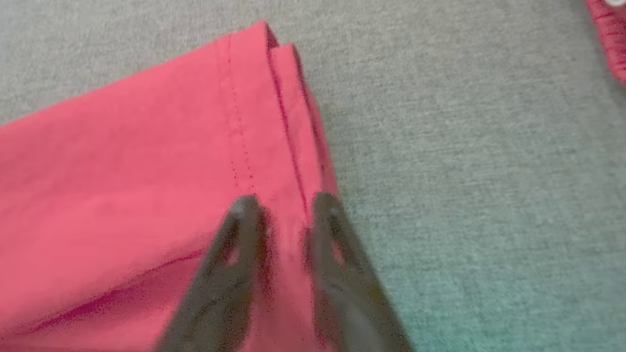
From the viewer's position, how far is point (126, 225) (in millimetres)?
122

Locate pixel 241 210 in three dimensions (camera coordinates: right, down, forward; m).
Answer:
(-0.016, 0.008, 0.100)

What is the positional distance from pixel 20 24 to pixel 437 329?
0.226 m

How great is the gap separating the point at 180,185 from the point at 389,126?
2.64 inches

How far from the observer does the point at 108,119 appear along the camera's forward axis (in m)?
0.138

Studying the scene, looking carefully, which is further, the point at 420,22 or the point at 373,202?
the point at 420,22

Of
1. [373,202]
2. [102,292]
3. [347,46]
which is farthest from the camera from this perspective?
[347,46]

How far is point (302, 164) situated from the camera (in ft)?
0.401

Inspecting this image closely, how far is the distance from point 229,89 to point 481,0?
99mm

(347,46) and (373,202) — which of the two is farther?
(347,46)

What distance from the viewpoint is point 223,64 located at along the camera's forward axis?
0.455 ft

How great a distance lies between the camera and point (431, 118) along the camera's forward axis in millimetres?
147

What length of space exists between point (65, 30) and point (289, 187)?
151 millimetres

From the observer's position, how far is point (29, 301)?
0.113m

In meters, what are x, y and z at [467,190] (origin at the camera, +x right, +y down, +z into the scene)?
(0.044, 0.004, 0.134)

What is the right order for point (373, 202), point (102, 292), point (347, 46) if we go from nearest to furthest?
point (102, 292) < point (373, 202) < point (347, 46)

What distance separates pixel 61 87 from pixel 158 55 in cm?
4.3

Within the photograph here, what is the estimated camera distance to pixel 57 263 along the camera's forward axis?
118mm

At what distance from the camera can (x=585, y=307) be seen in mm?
117

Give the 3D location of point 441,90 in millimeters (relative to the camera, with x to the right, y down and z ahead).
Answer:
(41, -28, 151)

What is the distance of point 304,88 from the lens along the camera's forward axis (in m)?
0.135

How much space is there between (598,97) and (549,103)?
14mm

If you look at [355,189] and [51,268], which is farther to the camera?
[355,189]
